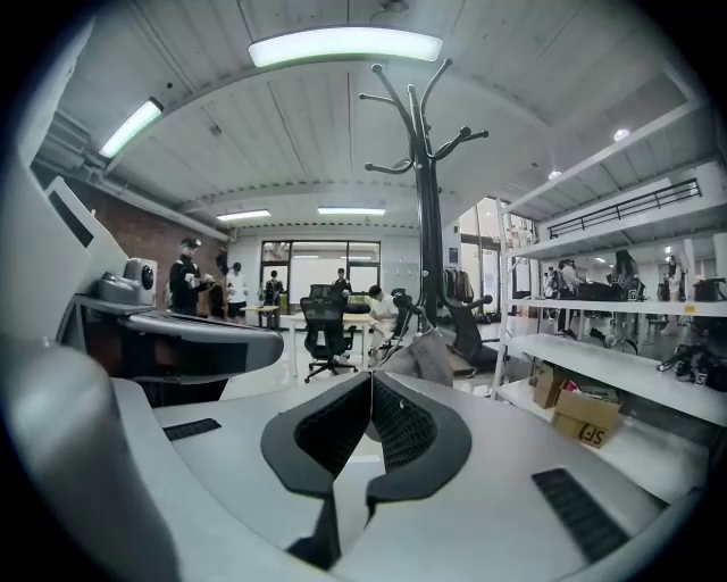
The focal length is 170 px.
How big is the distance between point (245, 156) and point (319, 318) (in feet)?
7.977

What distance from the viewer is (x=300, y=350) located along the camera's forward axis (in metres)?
2.747

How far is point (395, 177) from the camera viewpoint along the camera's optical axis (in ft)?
7.852

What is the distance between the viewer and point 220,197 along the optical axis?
95.47 inches

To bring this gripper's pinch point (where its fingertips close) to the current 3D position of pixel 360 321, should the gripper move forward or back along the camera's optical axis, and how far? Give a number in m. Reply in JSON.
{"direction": "forward", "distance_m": 1.898}

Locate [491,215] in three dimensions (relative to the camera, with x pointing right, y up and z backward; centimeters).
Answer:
(355.4, 219.0, -417.0)

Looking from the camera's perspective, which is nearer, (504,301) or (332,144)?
(504,301)

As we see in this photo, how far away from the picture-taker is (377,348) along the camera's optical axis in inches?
99.04

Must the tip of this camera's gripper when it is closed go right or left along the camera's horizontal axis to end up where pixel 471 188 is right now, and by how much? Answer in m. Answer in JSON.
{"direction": "right", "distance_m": 1.713}

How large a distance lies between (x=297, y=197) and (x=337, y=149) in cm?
131.9

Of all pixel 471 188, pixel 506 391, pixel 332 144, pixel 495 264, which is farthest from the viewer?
pixel 495 264

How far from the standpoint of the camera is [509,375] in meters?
1.488

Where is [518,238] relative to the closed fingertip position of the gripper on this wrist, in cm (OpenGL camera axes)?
(125.9, 49.2, -103.7)

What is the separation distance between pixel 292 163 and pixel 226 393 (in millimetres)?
2995

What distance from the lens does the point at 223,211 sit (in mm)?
2860

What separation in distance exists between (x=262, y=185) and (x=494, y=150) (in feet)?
11.546

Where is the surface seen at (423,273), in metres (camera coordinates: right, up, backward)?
(0.103, 0.033, -0.323)

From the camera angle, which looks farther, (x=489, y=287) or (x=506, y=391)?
(x=489, y=287)

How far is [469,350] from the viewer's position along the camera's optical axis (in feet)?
4.769

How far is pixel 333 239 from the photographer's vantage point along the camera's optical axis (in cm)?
400.1

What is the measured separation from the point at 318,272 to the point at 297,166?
7.865 feet

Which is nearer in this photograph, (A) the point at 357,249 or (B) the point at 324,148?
(B) the point at 324,148

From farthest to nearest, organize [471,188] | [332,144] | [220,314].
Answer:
[220,314] > [471,188] > [332,144]

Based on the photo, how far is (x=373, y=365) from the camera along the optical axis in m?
2.355

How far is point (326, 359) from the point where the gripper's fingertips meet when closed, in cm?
188.6

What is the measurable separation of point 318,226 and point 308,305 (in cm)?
285.5

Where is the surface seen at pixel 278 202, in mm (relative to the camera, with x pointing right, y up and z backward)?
(-1757, 1693, -2889)
